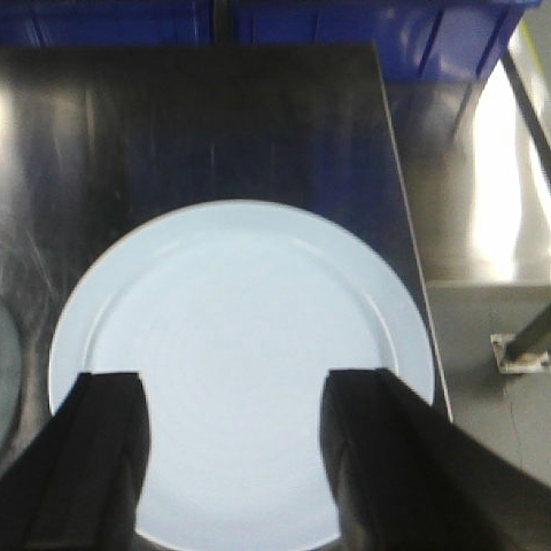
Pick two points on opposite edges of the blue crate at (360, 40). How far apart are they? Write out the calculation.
True size ≈ 44.1 cm
Endpoints: (237, 40), (507, 40)
Apparent size = 507 - 237 = 270 px
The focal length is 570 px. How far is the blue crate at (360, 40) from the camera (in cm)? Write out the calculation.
Depth = focal length × true size / apparent size = 570 × 44.1 / 270 = 93.1 cm
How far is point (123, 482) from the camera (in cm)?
8.7
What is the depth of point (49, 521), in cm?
7.4
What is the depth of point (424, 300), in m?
0.307
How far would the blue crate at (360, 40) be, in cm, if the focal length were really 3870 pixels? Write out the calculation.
Depth = focal length × true size / apparent size = 3870 × 44.1 / 270 = 632.1 cm
